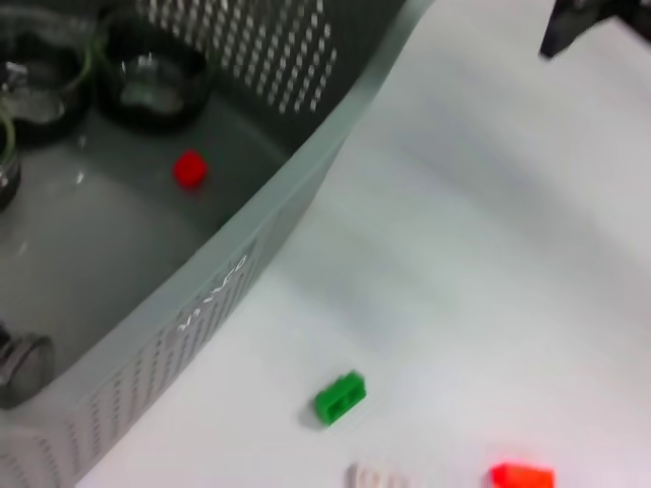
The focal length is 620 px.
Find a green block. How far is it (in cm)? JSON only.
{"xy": [340, 395], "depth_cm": 34.5}
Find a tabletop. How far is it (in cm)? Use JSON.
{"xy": [488, 254], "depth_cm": 45.2}
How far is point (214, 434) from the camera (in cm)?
32.9
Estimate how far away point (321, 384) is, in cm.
36.1
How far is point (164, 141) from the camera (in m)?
0.417
